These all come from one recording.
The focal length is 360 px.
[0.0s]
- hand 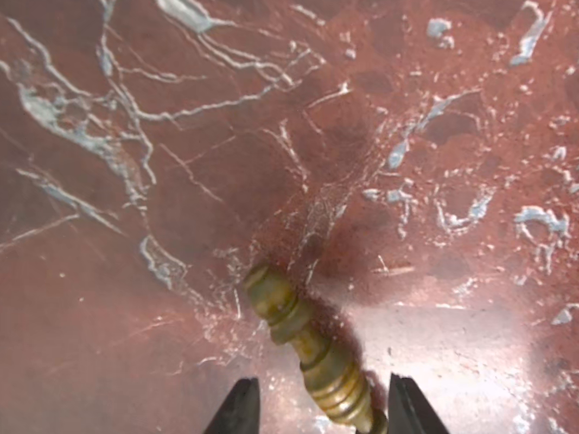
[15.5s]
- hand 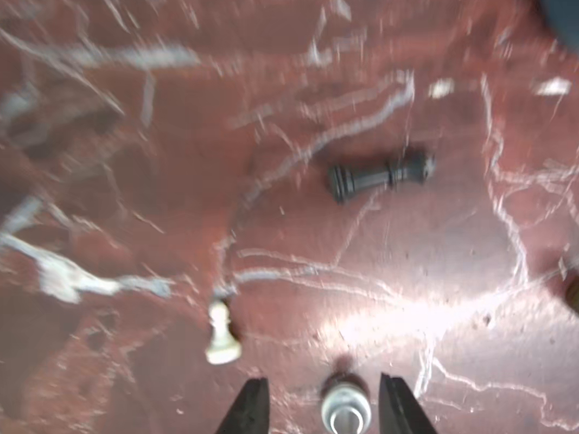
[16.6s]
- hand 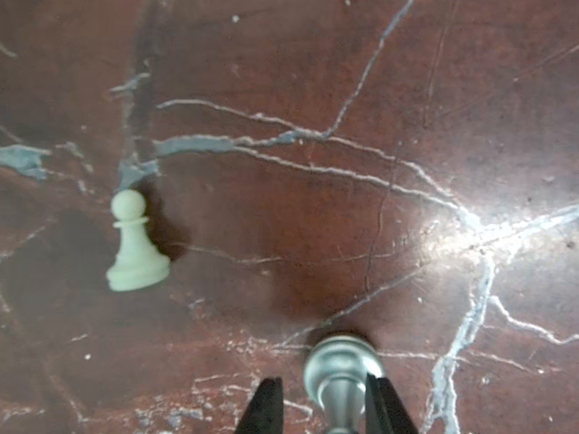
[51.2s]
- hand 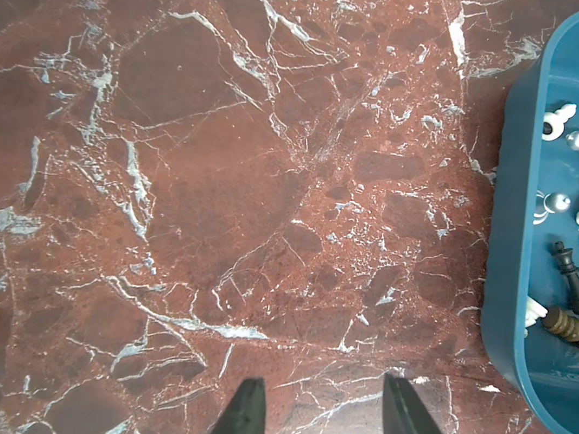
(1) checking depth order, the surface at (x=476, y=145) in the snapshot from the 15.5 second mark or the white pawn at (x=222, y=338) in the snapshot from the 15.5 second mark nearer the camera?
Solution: the surface at (x=476, y=145) in the snapshot from the 15.5 second mark
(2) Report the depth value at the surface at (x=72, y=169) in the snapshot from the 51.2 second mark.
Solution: 271 mm
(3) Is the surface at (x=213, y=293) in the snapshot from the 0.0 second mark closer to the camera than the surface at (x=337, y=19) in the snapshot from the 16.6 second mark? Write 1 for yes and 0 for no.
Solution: 0
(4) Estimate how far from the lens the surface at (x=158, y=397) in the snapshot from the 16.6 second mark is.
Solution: 137 mm
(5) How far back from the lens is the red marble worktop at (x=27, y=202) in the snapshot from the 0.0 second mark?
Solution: 119 mm
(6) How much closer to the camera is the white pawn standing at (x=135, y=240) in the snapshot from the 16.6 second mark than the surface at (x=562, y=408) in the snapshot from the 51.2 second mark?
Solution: 119 mm
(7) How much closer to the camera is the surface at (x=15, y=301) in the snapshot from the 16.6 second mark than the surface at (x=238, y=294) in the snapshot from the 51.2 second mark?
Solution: 134 mm
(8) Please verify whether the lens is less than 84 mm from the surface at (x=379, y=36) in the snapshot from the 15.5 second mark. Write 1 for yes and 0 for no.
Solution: 0
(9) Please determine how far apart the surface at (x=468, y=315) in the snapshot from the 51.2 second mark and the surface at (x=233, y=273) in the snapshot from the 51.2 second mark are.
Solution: 169 mm
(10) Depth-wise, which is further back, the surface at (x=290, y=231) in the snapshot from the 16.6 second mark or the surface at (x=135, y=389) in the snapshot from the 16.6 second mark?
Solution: the surface at (x=135, y=389) in the snapshot from the 16.6 second mark
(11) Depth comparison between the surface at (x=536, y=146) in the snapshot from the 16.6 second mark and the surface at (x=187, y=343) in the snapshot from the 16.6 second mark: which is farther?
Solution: the surface at (x=187, y=343) in the snapshot from the 16.6 second mark
